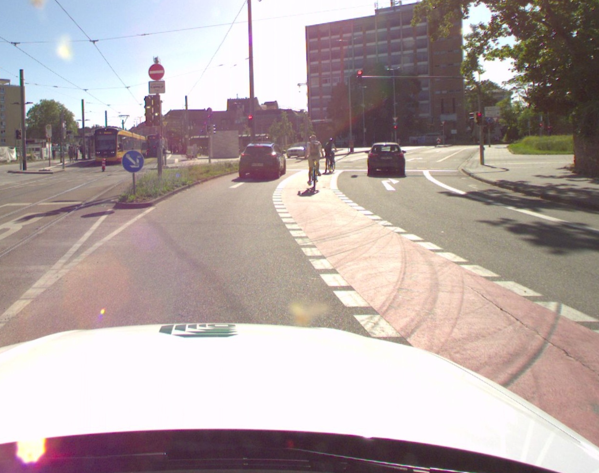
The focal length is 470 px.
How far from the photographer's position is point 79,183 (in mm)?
18789

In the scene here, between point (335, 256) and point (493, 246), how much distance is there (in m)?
2.61

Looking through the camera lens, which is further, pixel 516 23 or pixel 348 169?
pixel 348 169

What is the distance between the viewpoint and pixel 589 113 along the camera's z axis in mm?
19017

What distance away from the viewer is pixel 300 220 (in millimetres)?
9702

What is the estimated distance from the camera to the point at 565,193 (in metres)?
14.6

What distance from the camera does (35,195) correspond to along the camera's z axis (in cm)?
1409

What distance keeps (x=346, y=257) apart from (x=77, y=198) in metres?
9.79

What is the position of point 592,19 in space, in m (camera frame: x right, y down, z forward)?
(11.30, -8.63, 20.43)

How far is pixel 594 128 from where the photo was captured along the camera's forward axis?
62.5 feet

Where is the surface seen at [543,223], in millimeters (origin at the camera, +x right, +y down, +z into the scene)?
(4390, -359, 10215)

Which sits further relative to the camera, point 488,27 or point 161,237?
point 488,27

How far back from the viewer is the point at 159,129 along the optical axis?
3358cm

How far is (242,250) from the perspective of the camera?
278 inches

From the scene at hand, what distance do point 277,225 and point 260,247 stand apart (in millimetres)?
1754

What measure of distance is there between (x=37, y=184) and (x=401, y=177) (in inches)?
621

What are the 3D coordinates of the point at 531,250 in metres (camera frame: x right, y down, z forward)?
(3.15, 0.11, 7.76)

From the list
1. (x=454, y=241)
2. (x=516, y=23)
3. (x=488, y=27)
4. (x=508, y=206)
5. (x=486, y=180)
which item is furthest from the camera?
(x=488, y=27)

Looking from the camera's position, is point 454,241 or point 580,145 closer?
point 454,241

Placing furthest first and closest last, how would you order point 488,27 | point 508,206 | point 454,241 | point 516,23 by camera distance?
point 488,27 → point 516,23 → point 508,206 → point 454,241

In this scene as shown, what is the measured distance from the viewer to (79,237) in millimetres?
7465

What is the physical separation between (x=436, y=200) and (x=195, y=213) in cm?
665

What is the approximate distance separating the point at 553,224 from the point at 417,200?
3813mm
